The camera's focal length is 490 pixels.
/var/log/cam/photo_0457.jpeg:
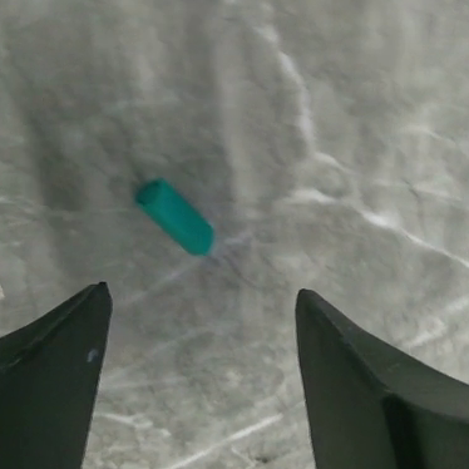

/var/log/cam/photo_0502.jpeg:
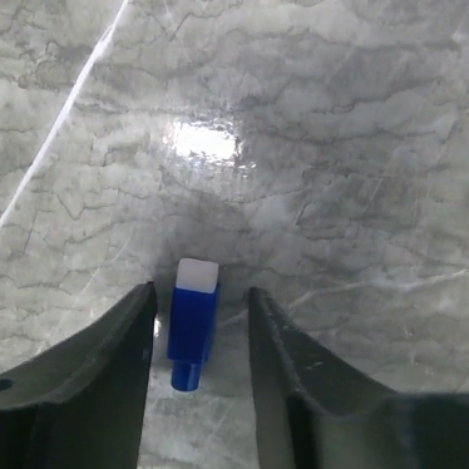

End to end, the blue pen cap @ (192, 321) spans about 4 centimeters.
